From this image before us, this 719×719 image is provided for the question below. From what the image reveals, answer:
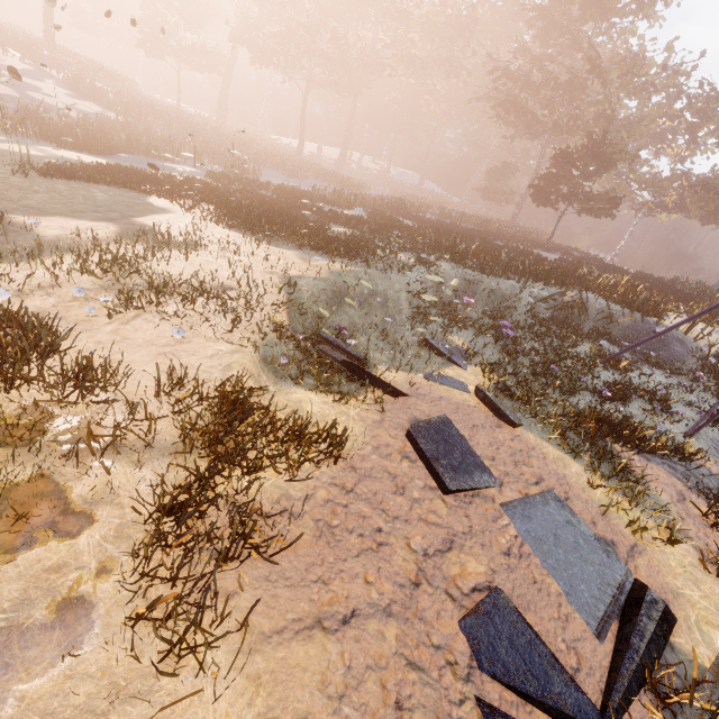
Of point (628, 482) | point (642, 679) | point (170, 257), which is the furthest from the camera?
point (170, 257)

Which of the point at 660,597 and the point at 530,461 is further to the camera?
the point at 530,461

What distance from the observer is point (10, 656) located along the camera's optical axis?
8.00ft

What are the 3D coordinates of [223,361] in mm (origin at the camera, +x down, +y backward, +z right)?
(28, -6070, -2305)

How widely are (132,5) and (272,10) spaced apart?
35.1 m

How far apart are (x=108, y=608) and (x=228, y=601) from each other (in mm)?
908

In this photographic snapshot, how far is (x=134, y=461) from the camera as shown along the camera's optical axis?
13.3 ft

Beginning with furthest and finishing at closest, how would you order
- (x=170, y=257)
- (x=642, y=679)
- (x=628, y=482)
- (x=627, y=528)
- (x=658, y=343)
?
(x=658, y=343) > (x=170, y=257) > (x=628, y=482) > (x=627, y=528) > (x=642, y=679)

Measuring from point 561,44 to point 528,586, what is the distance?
5304 centimetres

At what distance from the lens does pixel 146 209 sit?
1184cm

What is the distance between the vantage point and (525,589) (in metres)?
4.09

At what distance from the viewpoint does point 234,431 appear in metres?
4.62

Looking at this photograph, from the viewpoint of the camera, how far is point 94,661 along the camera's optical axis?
2.55 meters

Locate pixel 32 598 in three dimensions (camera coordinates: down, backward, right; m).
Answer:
(1.80, -2.72, -2.47)

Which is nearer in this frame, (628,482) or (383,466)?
(383,466)

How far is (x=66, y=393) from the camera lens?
183 inches

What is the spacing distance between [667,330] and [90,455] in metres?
13.2

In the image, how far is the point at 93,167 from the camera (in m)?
14.6

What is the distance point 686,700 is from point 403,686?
2563 mm

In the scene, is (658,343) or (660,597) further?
(658,343)

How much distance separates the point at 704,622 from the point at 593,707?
2.46 metres

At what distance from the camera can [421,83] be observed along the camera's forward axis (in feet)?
176

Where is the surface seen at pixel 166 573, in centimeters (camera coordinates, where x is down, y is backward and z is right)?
(185, -310, -166)
